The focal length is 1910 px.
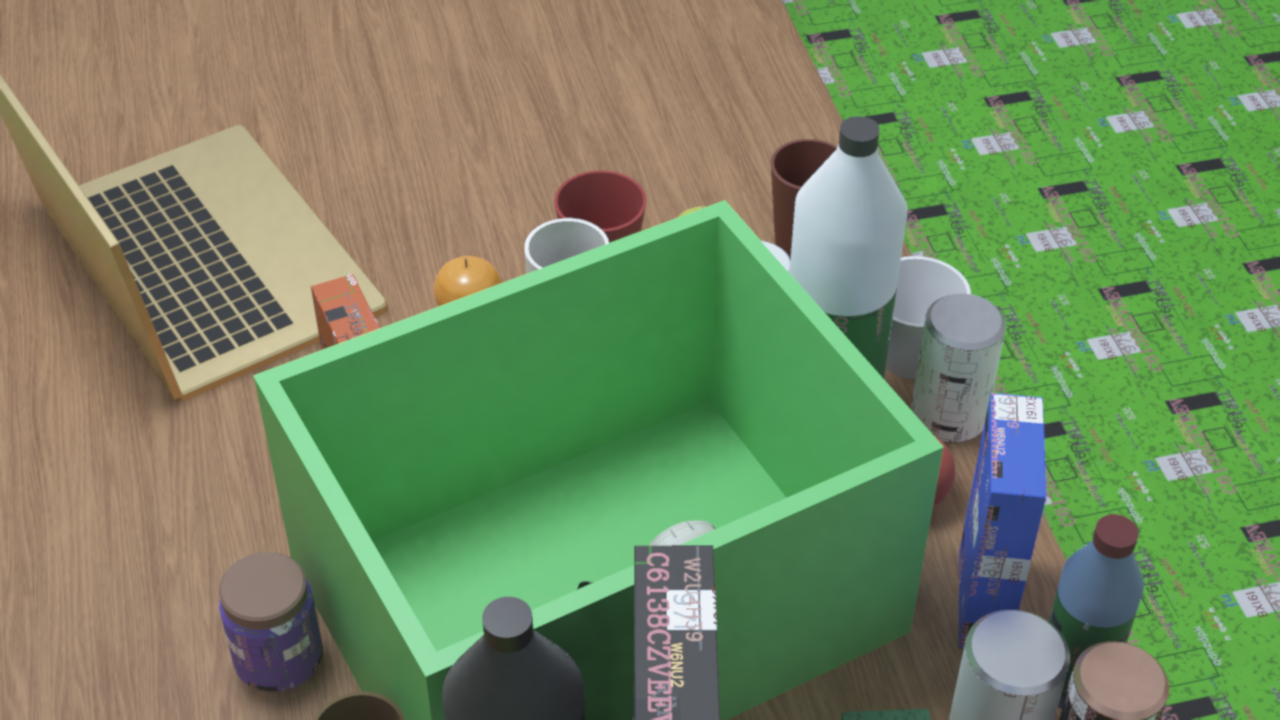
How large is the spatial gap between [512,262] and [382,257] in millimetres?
123

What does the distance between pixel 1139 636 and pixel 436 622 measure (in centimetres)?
113.6

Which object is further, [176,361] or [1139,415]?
[1139,415]

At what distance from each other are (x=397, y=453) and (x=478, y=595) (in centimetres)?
13.1

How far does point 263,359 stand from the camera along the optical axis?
5.562 feet

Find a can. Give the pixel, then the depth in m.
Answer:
(1011, 669), 1.349 m

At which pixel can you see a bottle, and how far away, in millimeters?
(1099,590), 1357 millimeters

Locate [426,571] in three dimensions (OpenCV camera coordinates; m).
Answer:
(-0.172, 0.170, 1.541)

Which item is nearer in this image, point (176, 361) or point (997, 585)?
point (997, 585)

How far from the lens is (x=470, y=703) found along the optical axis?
1.16 metres

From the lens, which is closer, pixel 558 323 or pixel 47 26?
pixel 558 323

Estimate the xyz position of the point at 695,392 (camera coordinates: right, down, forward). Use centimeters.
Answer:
(4.8, 2.8, 165.2)

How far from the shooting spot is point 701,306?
62.16 inches

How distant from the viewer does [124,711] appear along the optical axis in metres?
1.45

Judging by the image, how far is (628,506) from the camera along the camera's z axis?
1589 millimetres

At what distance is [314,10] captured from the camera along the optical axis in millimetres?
2075

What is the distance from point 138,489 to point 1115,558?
799 millimetres

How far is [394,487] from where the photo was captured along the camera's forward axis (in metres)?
1.53

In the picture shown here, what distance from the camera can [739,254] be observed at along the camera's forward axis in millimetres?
1506
